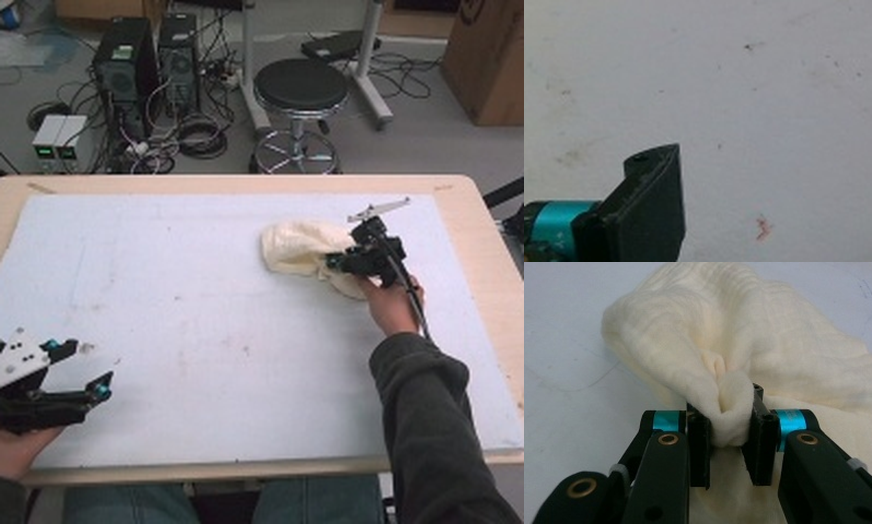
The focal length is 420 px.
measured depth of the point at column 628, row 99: 25.5 cm
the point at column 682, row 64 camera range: 27.2 cm
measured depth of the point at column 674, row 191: 10.3 cm
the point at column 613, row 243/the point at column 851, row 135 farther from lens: the point at column 851, row 135
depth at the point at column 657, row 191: 9.0 cm
